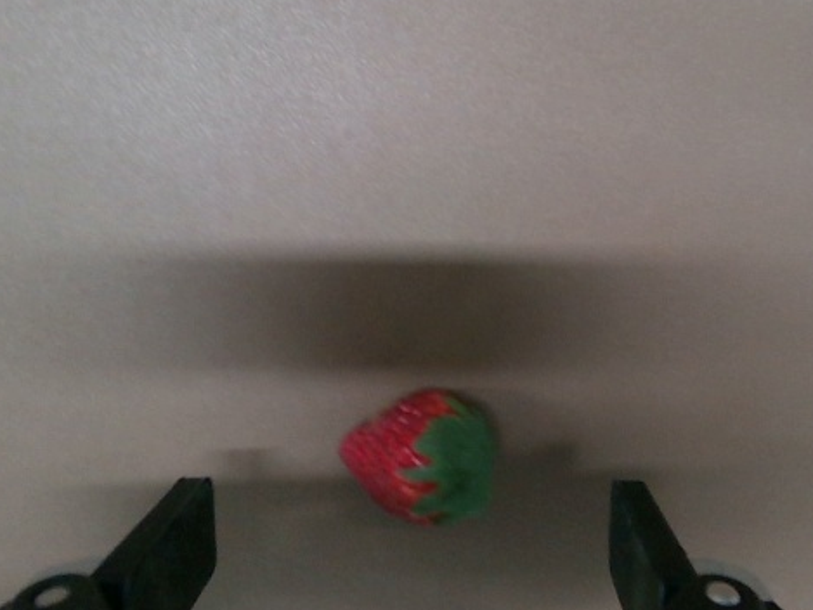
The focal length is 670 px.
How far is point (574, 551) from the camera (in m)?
0.189
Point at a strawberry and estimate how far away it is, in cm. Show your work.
Location: (422, 458)
Endpoints: (373, 498), (489, 426)
Size in pixels = √((489 - 373)² + (498 - 426)²) = 137 px
Physical size ≈ 3.4 cm
Depth = focal length × physical size / size in pixels = 670 × 3.4 / 137 = 16.6 cm
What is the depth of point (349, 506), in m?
0.177
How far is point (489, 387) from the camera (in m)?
0.181
